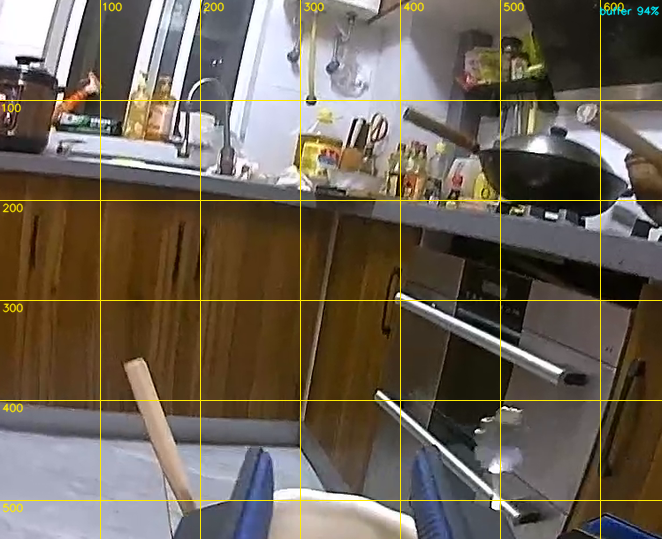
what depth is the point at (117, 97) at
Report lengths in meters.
approx. 1.94 metres
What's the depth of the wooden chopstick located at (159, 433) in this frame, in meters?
approx. 0.13 metres
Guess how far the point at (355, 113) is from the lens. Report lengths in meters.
approx. 2.09 metres
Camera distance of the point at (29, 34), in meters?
approx. 1.56 metres
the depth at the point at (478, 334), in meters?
approx. 0.82 metres
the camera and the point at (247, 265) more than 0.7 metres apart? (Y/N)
Y
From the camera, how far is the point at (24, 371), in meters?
approx. 1.34 metres
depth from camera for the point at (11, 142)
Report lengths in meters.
approx. 1.33 metres
